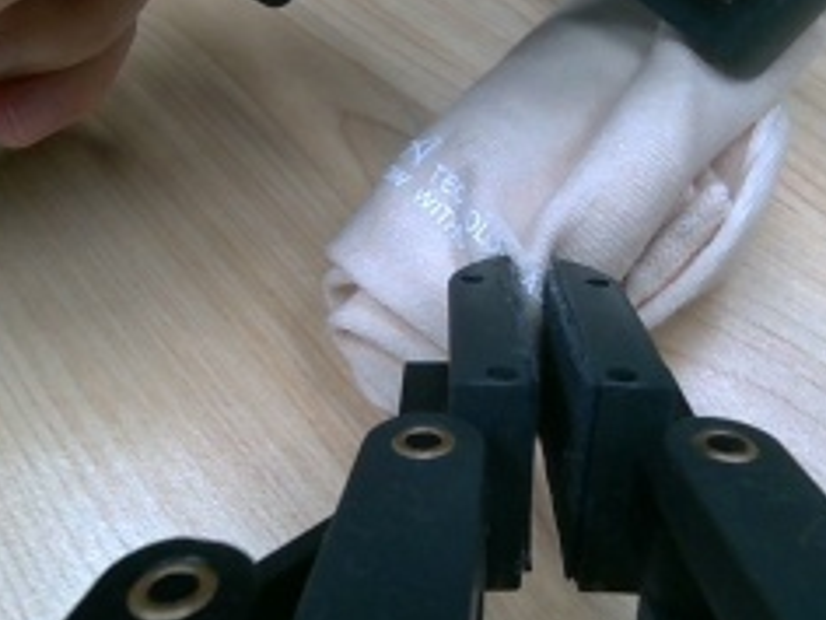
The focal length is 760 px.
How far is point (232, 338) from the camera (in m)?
0.134
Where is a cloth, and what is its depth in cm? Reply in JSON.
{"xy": [603, 159], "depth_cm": 9.5}
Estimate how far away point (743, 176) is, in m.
0.105
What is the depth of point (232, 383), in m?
0.130
